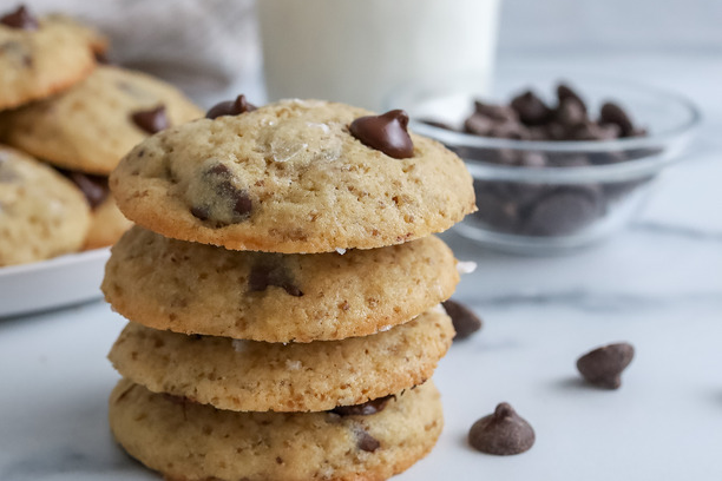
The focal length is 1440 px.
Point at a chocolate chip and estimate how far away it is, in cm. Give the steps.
Pixel: (363, 407)
Edge pixels: (329, 412), (395, 397)
Size in pixels = sqrt((395 - 329)^2 + (412 - 397)^2) = 68 px
Physical size: about 1.2 cm
Distance = focal length * physical size / size in pixels = 1440 * 1.2 / 68 = 25.4 cm
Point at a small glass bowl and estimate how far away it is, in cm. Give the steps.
Pixel: (565, 169)
Edge pixels: (476, 180), (690, 140)
Size in pixels = sqrt((690 - 476)^2 + (180 - 140)^2) = 218 px
Physical size: about 5.5 cm
Distance = focal length * physical size / size in pixels = 1440 * 5.5 / 218 = 36.3 cm
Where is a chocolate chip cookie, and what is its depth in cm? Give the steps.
Pixel: (295, 182)
Edge pixels: (111, 182), (468, 182)
Size in pixels = 468 - 111 = 357 px
Physical size: about 6.3 cm
Distance = focal length * physical size / size in pixels = 1440 * 6.3 / 357 = 25.4 cm
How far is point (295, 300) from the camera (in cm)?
25.1
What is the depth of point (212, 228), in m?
0.245
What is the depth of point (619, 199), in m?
0.369
